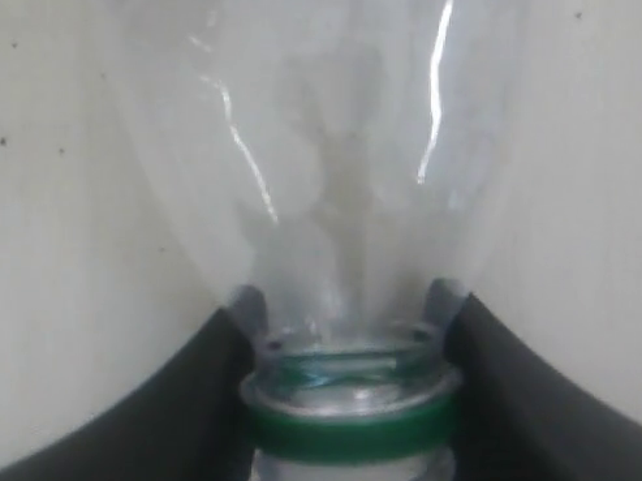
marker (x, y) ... no marker visible
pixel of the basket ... no basket visible
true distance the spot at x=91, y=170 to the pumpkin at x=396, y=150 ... not in view
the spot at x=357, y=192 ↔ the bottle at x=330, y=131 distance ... 1.5 centimetres
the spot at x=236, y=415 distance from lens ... 9.8 centimetres
